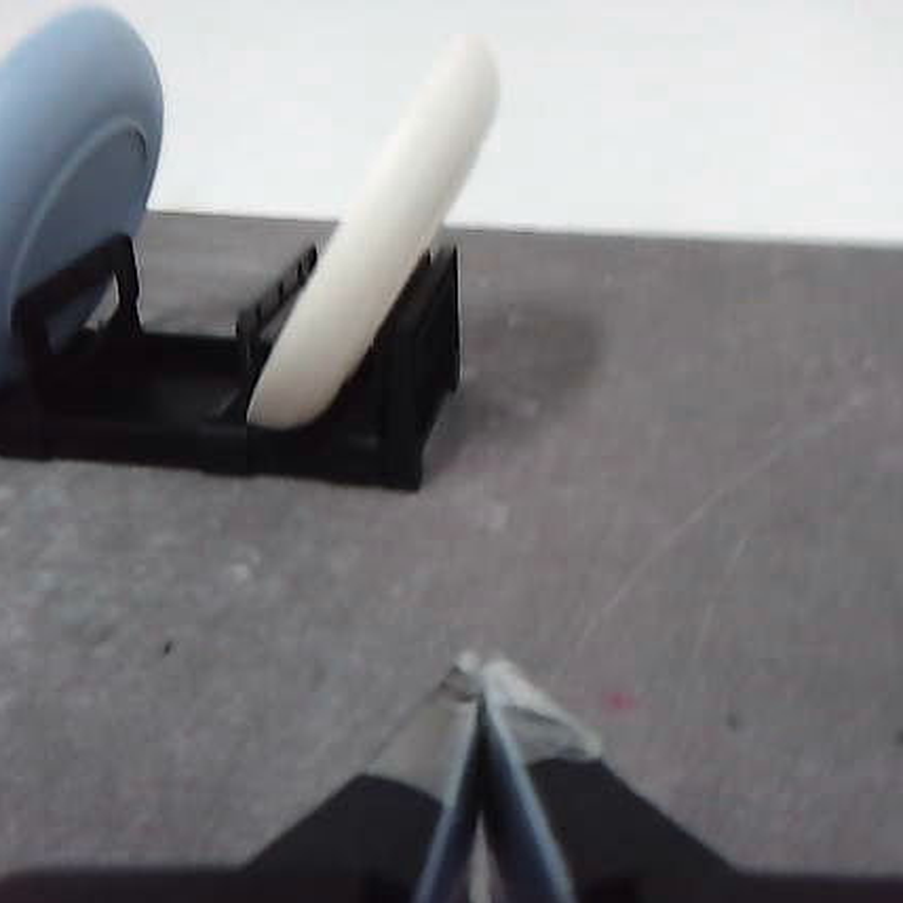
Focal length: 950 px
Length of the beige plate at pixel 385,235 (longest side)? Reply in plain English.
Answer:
Based on the photo, the length of the beige plate at pixel 385,235 is estimated at 17.1 cm.
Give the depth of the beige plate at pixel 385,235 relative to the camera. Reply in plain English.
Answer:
The beige plate at pixel 385,235 sits 33.8 cm from the camera.
